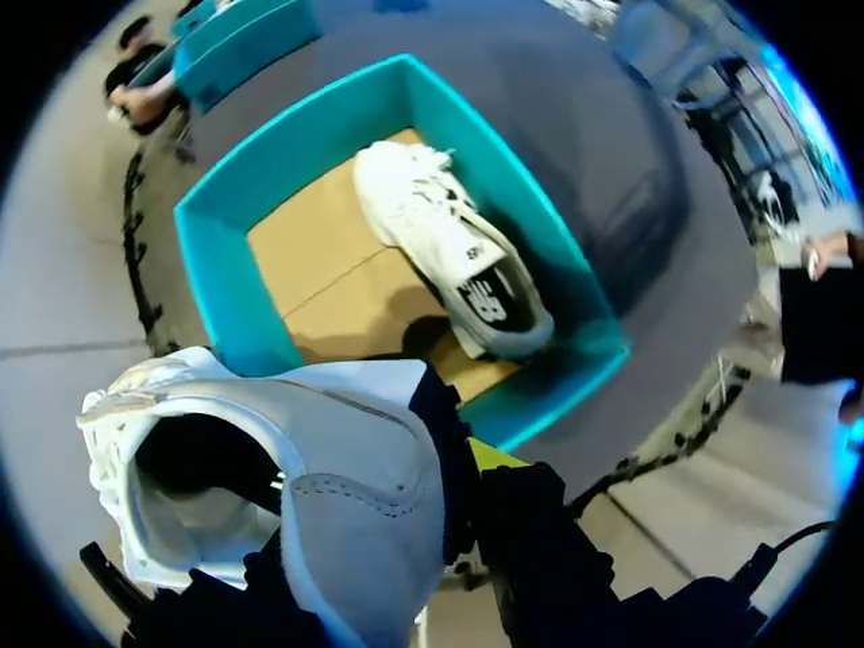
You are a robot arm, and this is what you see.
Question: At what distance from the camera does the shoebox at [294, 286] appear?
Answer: 13.0 in.

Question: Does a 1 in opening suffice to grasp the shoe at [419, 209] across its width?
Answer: No.

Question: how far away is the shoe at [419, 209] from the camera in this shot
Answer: 9.6 in.

